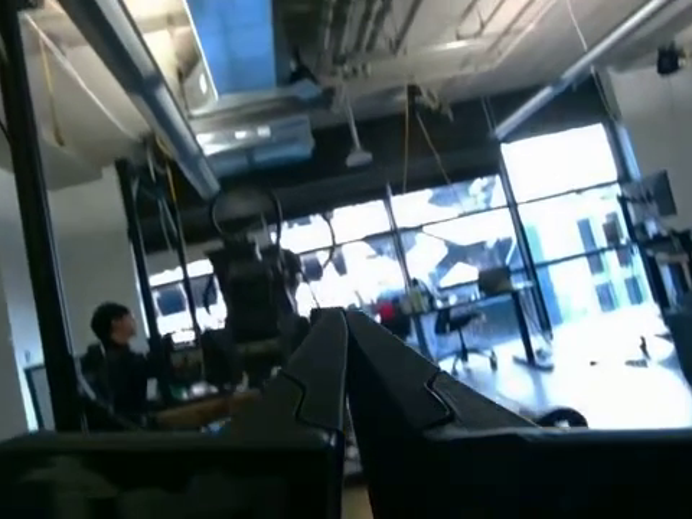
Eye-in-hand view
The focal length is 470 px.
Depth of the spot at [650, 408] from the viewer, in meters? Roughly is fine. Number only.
3.0
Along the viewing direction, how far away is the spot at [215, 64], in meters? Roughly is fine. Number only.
3.3
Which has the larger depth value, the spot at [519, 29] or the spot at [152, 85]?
spot at [519, 29]
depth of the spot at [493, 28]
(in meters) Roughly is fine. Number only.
4.0
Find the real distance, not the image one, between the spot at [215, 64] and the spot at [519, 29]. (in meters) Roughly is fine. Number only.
2.6
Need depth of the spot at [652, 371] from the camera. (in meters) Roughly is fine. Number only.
3.6
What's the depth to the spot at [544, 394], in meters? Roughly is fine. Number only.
3.6
